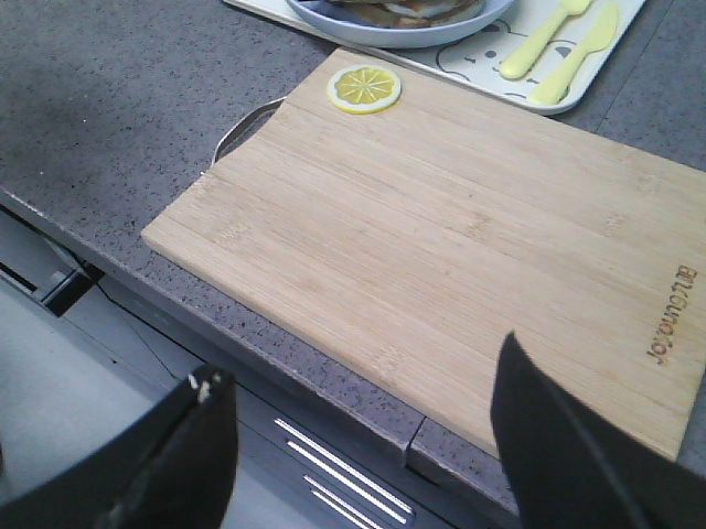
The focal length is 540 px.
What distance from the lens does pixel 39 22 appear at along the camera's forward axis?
53.1 centimetres

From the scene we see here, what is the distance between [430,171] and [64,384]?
1106 mm

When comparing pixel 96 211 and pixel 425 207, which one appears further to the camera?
pixel 96 211

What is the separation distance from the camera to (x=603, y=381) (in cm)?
28.6

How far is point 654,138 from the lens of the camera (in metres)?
0.410

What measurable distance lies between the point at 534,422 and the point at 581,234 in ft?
0.912

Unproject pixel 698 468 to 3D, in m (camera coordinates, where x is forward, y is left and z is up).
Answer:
(0.274, -0.175, -0.109)

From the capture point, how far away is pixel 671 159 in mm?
396

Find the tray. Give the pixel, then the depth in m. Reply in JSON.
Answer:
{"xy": [533, 83], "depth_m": 0.446}

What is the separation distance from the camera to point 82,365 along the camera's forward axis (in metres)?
1.208

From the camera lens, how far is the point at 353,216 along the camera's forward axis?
1.179 ft

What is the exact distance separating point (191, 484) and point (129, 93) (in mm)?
444

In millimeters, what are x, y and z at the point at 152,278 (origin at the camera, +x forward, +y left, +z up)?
(356, 129, -17)

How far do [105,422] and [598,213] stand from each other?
3.584 ft

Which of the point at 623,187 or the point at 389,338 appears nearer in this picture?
the point at 389,338

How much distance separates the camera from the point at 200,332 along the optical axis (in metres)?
0.357

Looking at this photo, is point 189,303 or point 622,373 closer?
point 622,373

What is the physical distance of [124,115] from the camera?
17.67 inches
